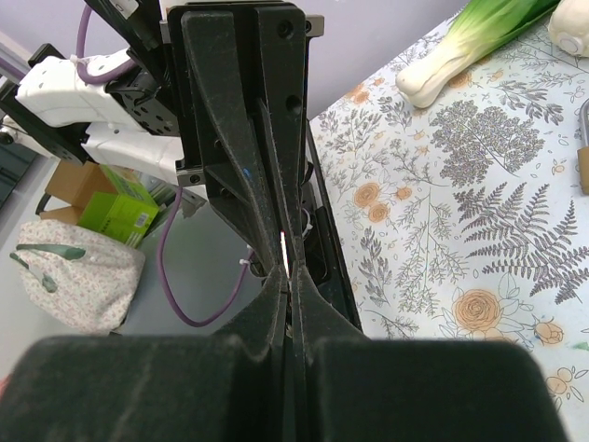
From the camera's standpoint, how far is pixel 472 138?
433mm

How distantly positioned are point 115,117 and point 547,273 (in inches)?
16.68

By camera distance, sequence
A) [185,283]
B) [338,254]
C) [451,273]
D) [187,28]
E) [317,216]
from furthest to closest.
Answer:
[185,283] > [317,216] > [338,254] > [451,273] > [187,28]

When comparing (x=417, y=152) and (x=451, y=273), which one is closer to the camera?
(x=451, y=273)

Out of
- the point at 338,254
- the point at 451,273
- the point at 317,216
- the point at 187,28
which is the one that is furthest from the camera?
the point at 317,216

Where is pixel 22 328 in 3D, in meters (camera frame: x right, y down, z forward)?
(-1.308, 0.518, 1.737)

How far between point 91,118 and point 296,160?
1.064 ft

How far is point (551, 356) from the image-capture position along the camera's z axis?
0.904 feet

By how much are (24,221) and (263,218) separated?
8.390 feet

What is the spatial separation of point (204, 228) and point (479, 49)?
21.91 inches

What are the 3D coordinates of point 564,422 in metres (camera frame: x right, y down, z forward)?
(0.189, 0.141, 0.251)

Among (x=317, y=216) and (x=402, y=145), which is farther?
(x=317, y=216)

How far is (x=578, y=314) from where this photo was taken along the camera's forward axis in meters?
0.278

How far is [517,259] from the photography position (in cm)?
32.8

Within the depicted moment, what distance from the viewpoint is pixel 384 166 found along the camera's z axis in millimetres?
503

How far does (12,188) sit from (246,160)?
2.682 metres

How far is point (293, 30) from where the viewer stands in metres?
0.165

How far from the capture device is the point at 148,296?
0.748 metres

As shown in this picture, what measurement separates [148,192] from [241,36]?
2.916ft

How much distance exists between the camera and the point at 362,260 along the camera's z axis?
0.440 meters

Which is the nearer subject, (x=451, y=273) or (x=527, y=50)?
(x=451, y=273)

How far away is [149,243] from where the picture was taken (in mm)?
886

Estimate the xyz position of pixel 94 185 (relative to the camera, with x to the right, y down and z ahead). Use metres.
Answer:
(-0.521, -0.093, 0.950)
